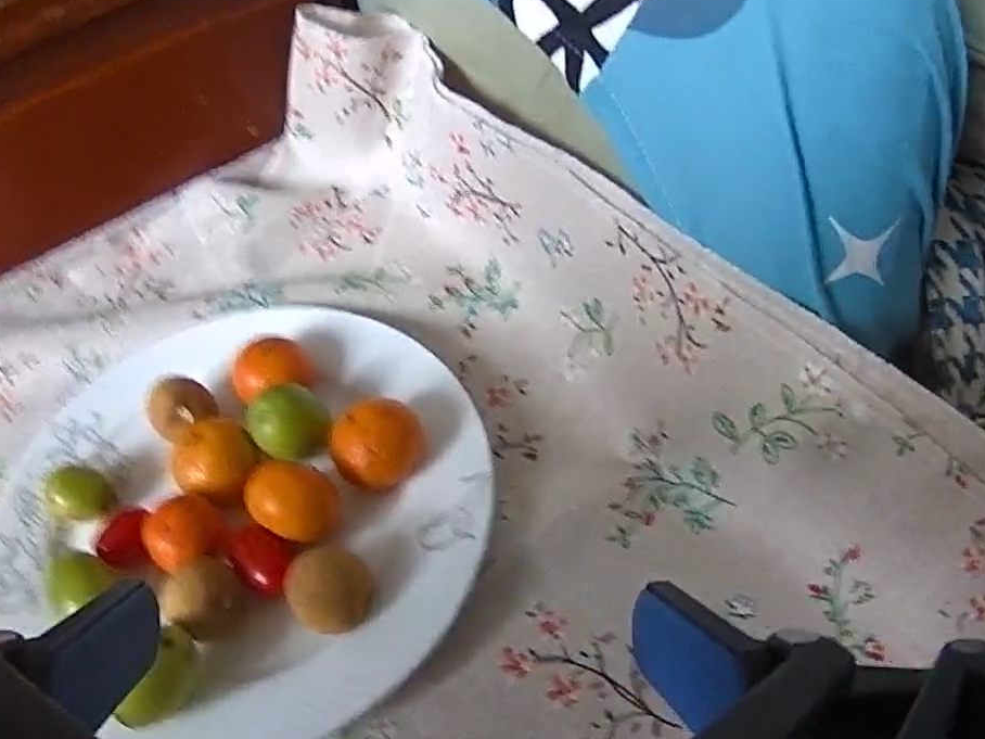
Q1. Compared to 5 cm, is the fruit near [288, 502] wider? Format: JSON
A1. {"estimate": false}

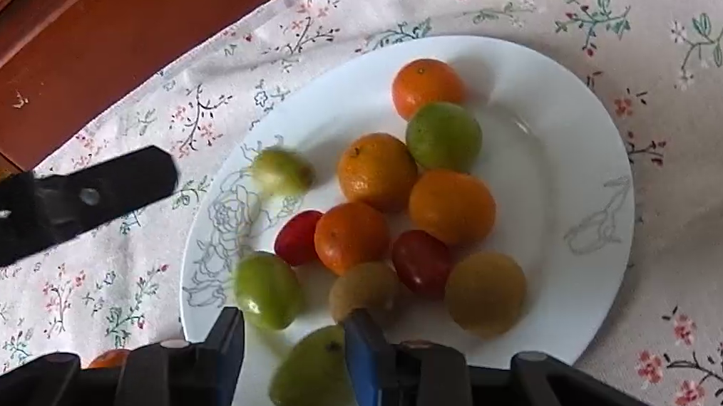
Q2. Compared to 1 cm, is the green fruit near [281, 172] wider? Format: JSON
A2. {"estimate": true}

